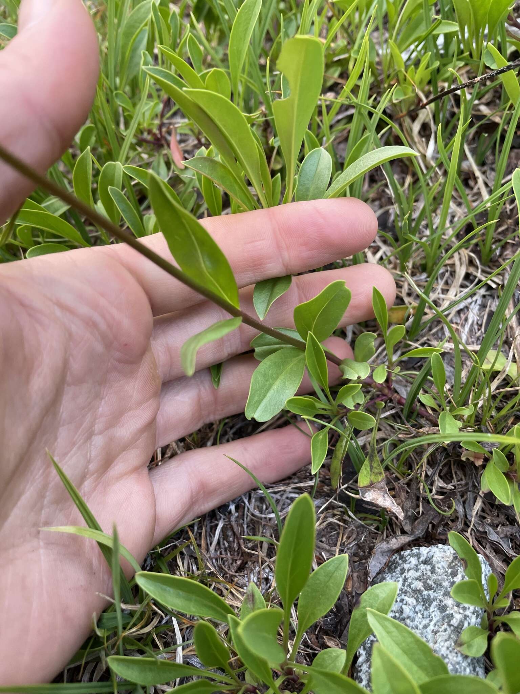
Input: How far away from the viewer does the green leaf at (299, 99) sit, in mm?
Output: 213 millimeters.
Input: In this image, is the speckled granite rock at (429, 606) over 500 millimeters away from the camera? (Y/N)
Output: N.
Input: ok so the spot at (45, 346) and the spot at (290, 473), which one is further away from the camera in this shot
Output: The spot at (290, 473).
